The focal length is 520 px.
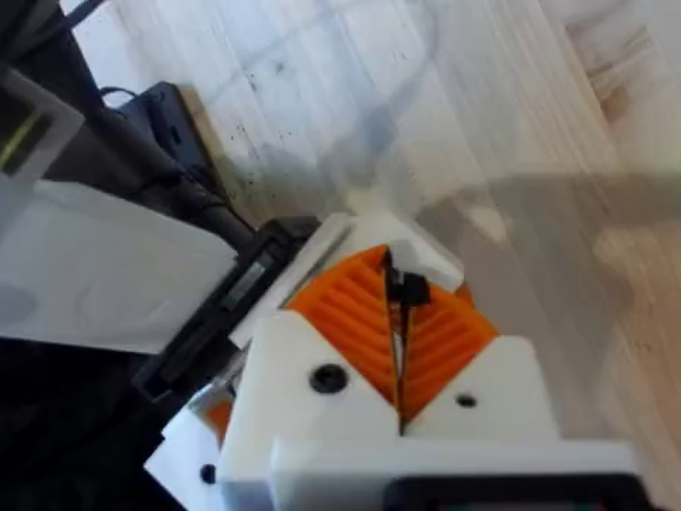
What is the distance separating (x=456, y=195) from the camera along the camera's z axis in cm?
37.7

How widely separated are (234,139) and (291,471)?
360 mm

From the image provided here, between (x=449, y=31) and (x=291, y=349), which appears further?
(x=449, y=31)

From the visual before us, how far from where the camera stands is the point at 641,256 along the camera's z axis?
341 millimetres

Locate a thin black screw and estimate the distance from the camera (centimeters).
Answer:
(402, 293), 17.6 centimeters

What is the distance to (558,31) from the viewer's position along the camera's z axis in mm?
340

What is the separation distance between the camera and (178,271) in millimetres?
213

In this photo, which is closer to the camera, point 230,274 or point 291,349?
point 291,349

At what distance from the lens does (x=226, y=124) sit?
43.1cm

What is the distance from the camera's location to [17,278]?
7.05 inches

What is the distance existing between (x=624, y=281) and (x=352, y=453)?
1.013ft

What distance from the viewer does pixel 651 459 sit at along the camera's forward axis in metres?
0.356

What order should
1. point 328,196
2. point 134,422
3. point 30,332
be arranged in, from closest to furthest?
point 30,332 → point 328,196 → point 134,422

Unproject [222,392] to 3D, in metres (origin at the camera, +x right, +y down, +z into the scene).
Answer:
(-0.054, 0.063, 0.245)

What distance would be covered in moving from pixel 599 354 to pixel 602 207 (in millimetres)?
105

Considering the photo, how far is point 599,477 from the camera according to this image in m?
0.093

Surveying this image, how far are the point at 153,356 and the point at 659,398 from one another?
13.01 inches

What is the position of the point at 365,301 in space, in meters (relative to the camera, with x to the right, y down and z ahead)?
(0.008, 0.015, 0.170)
